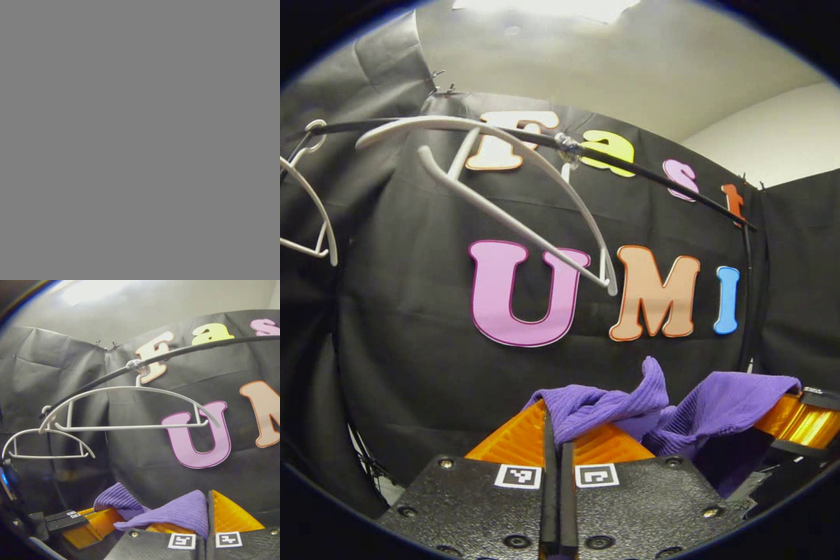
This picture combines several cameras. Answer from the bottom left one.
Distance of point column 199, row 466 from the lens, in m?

Roughly 0.558 meters

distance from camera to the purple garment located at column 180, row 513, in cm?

Roughly 8.8 centimeters

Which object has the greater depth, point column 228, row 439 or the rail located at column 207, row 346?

Point column 228, row 439

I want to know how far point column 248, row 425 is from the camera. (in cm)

Roughly 46.7 centimeters

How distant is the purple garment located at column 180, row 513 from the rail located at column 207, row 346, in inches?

Roughly 13.9 inches

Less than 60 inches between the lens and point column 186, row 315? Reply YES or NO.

YES

